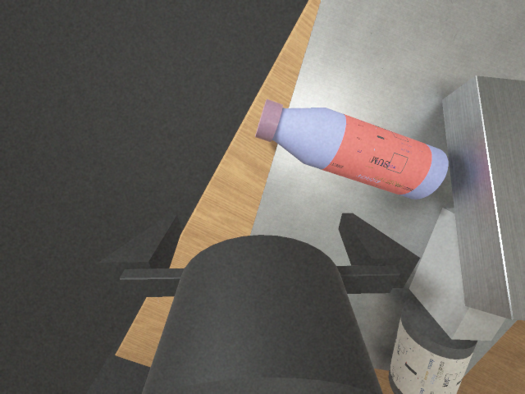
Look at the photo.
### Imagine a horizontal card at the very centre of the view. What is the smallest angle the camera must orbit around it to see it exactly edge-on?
68 degrees.

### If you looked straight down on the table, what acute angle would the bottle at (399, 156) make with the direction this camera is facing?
69 degrees.

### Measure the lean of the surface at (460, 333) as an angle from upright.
89 degrees.

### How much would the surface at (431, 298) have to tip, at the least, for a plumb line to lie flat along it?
0 degrees.

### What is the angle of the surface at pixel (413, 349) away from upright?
23 degrees.

